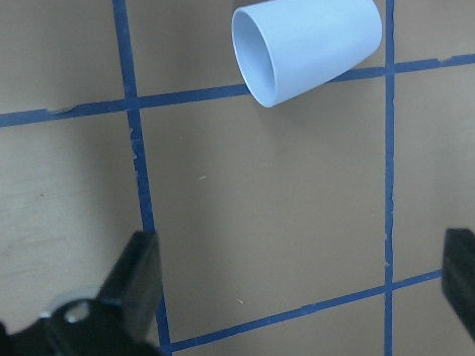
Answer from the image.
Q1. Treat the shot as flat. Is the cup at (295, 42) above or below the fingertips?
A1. above

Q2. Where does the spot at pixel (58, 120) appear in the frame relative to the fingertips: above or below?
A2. above

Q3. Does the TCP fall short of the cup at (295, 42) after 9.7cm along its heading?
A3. yes

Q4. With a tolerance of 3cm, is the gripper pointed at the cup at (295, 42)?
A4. no

